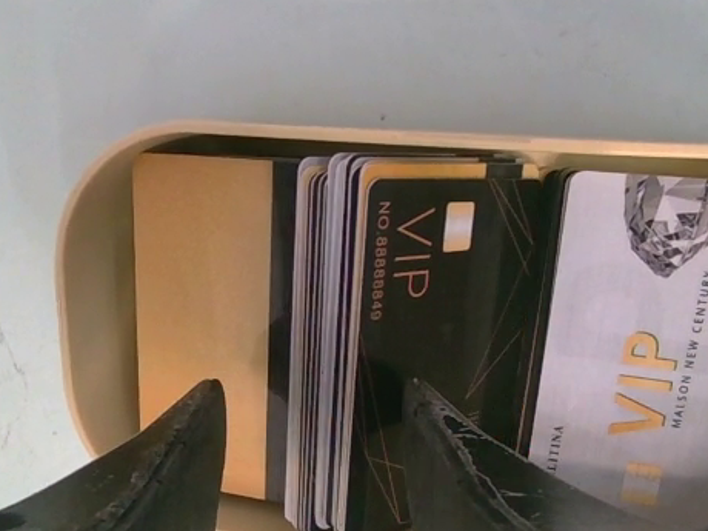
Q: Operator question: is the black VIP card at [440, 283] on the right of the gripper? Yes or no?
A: Yes.
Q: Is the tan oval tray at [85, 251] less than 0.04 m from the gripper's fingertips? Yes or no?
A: No.
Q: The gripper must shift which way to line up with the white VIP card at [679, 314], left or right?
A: Right, as far as I can tell.
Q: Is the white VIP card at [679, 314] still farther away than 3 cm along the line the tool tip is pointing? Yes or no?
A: No.
